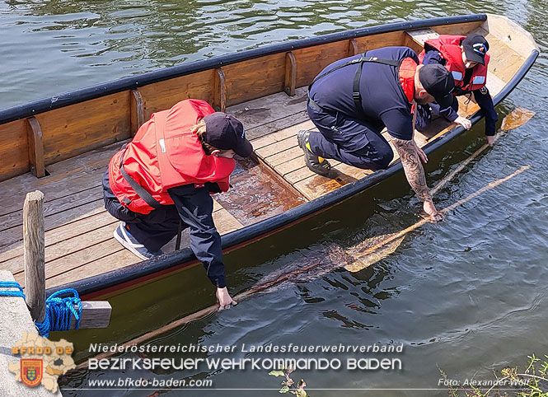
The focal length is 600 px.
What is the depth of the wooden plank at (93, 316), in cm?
373.6
